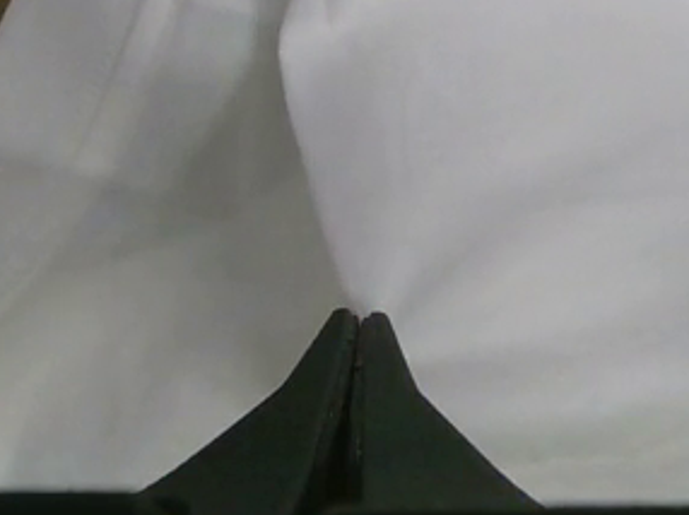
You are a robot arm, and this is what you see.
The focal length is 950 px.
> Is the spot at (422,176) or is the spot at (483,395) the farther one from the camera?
spot at (483,395)
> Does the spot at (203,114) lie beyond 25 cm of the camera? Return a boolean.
false
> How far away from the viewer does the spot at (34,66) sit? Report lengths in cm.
17.1
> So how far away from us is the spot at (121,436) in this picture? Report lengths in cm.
19.9
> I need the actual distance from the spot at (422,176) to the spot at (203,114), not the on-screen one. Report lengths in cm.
4.7
